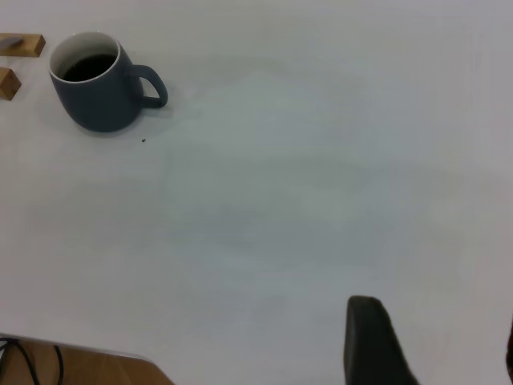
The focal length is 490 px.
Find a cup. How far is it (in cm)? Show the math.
Pixel: (99, 96)
Edges: (61, 102), (131, 63)
Apparent size = √((131 − 61)² + (102 − 63)²) = 80 px
Actual size ≈ 9.4 cm
Distance = focal length × actual size ÷ apparent size = 490 × 9.4 ÷ 80 = 57.6 cm
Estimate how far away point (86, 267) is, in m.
0.52
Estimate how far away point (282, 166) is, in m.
0.57
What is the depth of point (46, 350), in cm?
49.9
